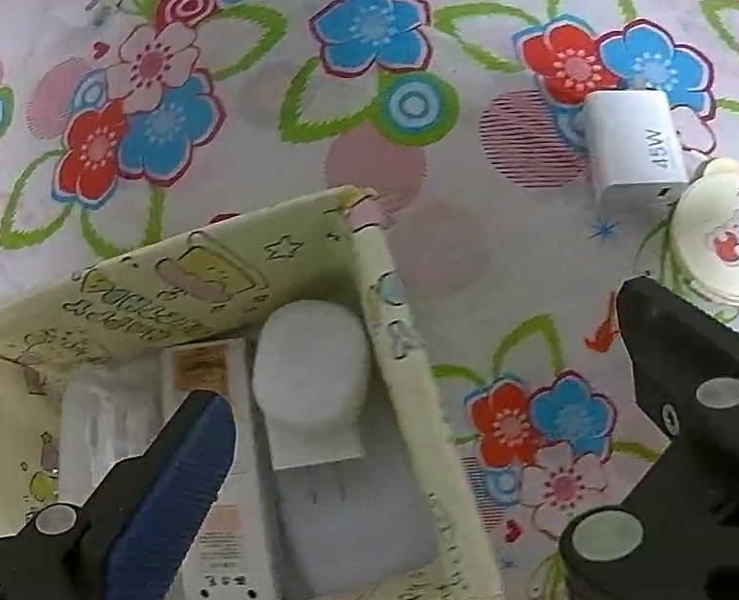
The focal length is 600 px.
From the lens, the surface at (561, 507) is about 9.8 in away.
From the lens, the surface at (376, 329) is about 7.6 in away.
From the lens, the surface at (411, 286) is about 11.3 in away.
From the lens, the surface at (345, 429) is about 9.4 in away.
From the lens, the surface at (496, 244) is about 11.3 in away.
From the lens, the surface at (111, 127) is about 13.4 in away.
